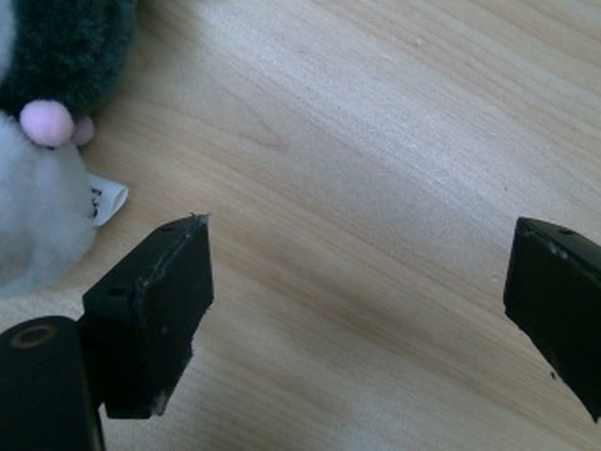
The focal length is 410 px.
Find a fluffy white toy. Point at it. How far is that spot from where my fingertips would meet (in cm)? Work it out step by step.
Where the fingertips would meet: pixel (356, 249), depth ≈ 11.2 cm
Fluffy white toy: pixel (10, 230), depth ≈ 8.5 cm
Forward = object depth - fingertip depth = 8.5 - 11.2 = -2.7 cm
Right of the fingertips ≈ -7.5 cm
Down from the fingertips ≈ -0.5 cm
Straight-line distance = √(forward² + right² + down²) = √((-2.7)² + (-7.5)² + (-0.5)²) = 8.0 cm
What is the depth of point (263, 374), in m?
0.128
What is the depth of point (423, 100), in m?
0.141
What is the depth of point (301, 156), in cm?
13.3
